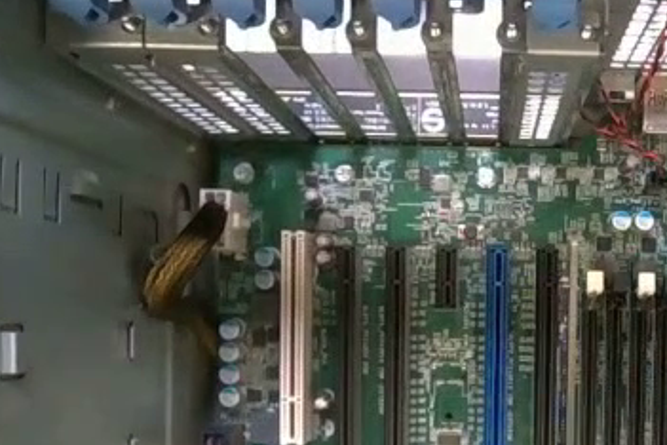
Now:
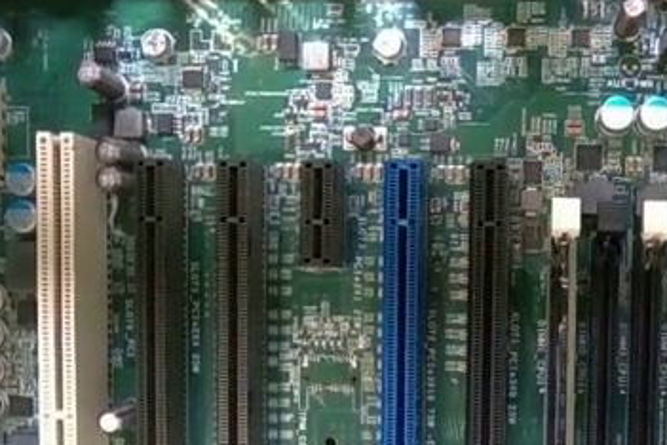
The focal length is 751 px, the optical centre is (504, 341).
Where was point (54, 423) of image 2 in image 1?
[288, 404]
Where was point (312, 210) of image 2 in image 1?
[445, 276]
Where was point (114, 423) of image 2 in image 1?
[323, 404]
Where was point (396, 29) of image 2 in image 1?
[489, 167]
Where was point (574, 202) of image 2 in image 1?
[600, 273]
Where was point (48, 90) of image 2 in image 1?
[275, 201]
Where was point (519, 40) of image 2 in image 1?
[563, 175]
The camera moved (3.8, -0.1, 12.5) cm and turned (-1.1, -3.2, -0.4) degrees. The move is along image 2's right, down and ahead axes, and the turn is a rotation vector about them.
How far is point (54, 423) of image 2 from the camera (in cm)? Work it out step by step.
Match in image 1: (288, 404)
Lens distortion: small
Without the rotation = (288, 404) rotated by (1.1, 3.2, 0.4) degrees = (333, 387)
Parallax in x = 333 - 54 = 279 px
Pixels from centre = 333 - 504 = -171 px
Depth = (focal length * move right - pixels from centre * move ahead) / parallax = (751 * 3.8 - (-171) * 12.5) / 279 = (2853.8 - (-2137.5)) / 279 = 4991.3 / 279 = 17.9 cm
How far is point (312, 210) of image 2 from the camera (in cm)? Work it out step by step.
Match in image 1: (445, 276)
Lens distortion: small
Without the rotation = (445, 276) rotated by (1.1, 3.2, 0.4) degrees = (487, 261)
Parallax in x = 487 - 312 = 175 px
Pixels from centre = 487 - 504 = -17 px
Depth = (focal length * move right - pixels from centre * move ahead) / parallax = (751 * 3.8 - (-17) * 12.5) / 175 = (2853.8 - (-212.5)) / 175 = 3066.3 / 175 = 17.5 cm
